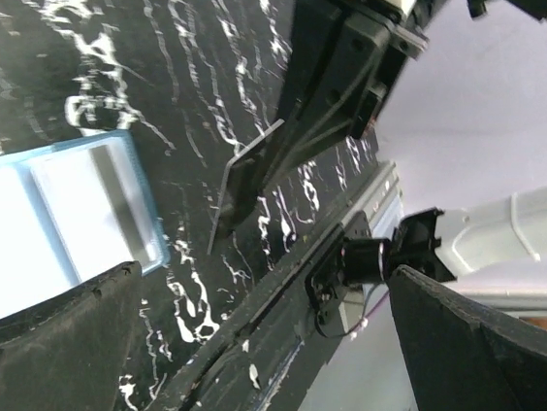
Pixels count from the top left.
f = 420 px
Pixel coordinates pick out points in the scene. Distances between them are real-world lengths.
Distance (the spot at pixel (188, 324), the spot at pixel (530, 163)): 612 mm.
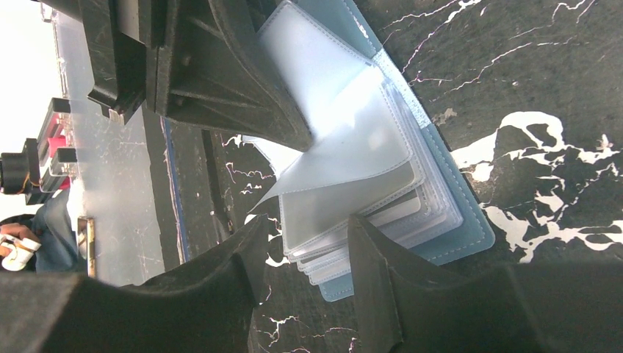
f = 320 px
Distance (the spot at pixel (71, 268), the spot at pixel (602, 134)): 1106 mm.
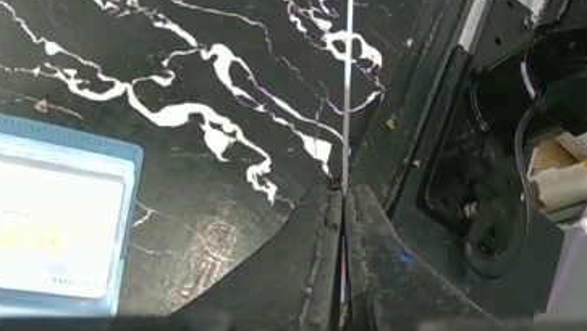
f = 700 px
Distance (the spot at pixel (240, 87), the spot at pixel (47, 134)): 110 mm.
